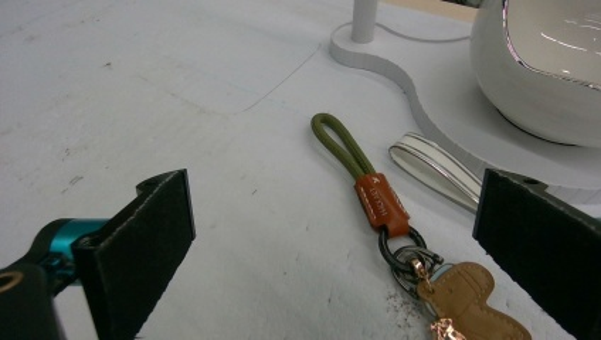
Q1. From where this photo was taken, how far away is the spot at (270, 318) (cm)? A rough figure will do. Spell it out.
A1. Fifteen centimetres

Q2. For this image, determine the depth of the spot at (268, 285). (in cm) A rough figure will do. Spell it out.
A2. Sixteen centimetres

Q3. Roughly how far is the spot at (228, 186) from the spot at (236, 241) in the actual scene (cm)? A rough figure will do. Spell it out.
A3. Four centimetres

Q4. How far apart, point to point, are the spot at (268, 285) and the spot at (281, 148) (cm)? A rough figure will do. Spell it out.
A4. Ten centimetres

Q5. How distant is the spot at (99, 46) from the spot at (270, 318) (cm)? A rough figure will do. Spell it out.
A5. Thirty-three centimetres

